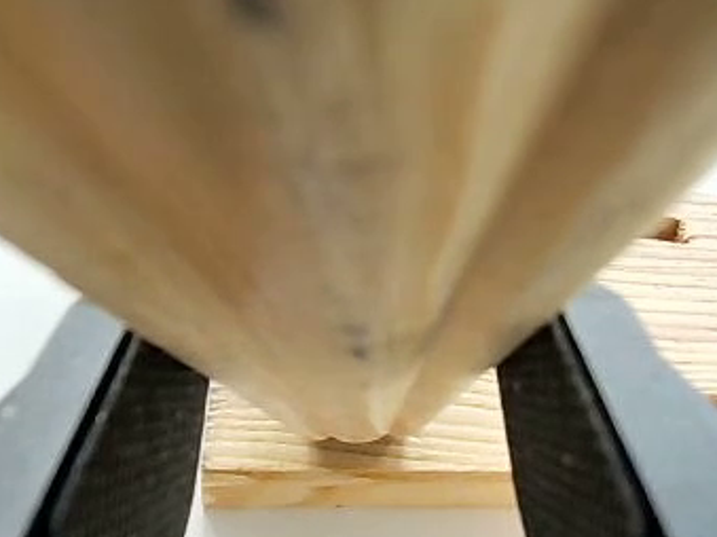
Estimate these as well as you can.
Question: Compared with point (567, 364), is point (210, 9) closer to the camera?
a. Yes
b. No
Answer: a

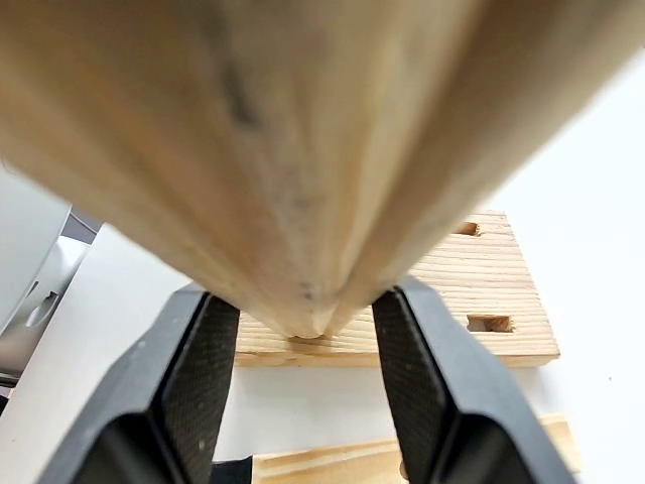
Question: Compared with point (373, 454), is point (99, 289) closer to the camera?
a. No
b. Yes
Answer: a

